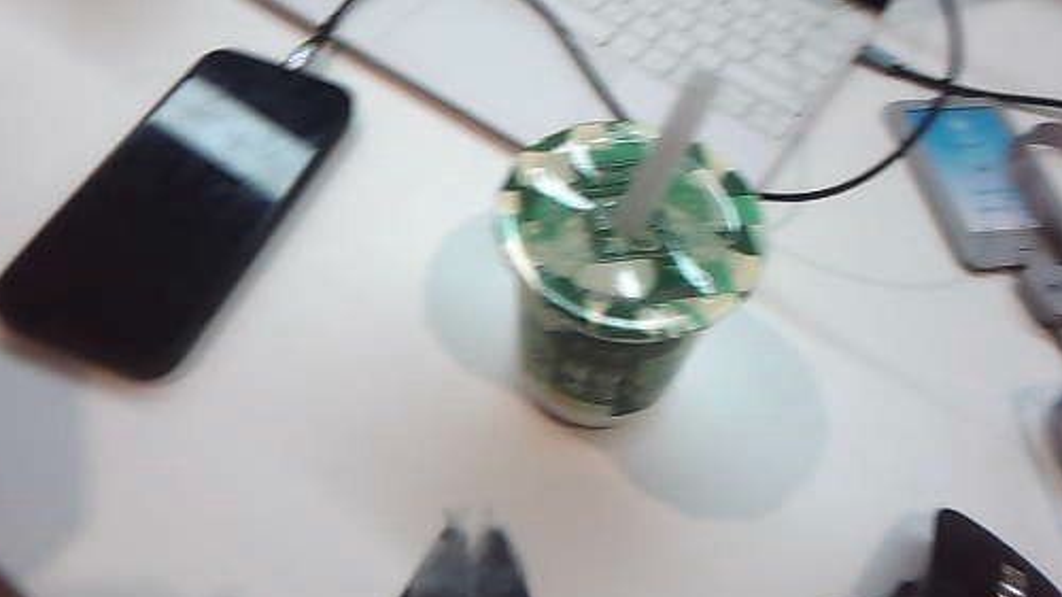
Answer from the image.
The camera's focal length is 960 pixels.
Please report the distance between the lens and the black phone at column 130, row 268. (in inches) A rough figure will do.
Answer: 15 inches
What's the spatial distance between the black phone at column 130, row 268 and the green drink cup at column 617, row 304? (in inches) A rough figure will do.
Answer: 8 inches
The green drink cup at column 617, row 304: how wide? (in inches) A rough figure will do.
Answer: 3 inches
